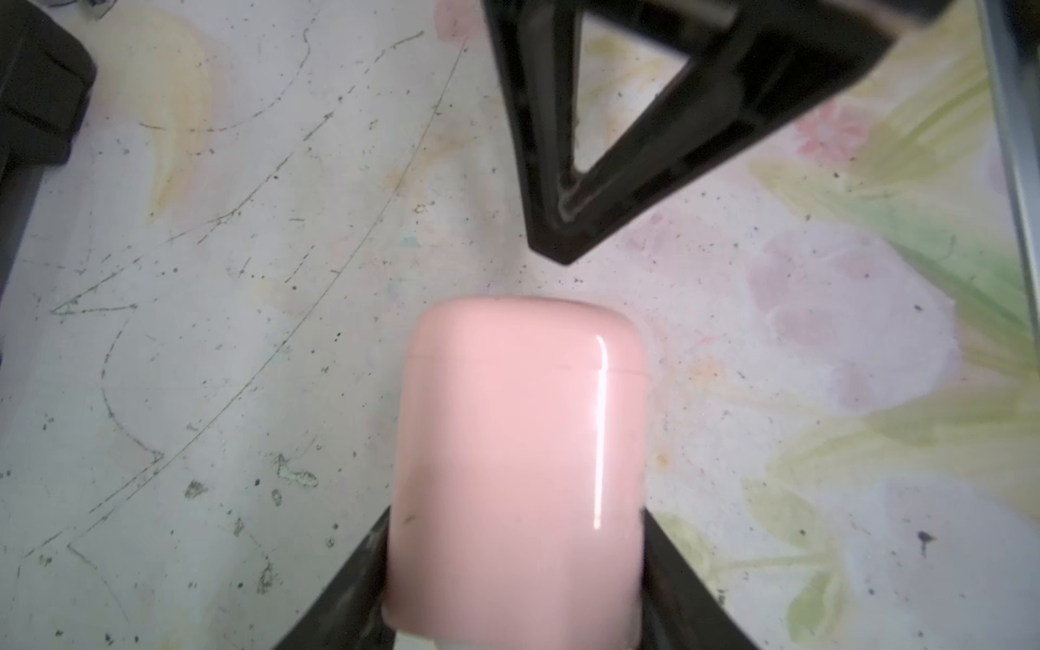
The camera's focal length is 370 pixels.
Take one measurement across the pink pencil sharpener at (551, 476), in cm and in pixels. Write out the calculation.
Real span ≈ 5.1 cm
Edge pixels: (395, 467), (643, 482)
Apparent span = √((643 − 395)² + (482 − 467)²) = 248 px
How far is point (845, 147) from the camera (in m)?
0.155
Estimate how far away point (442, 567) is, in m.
0.069
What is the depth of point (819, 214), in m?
0.151
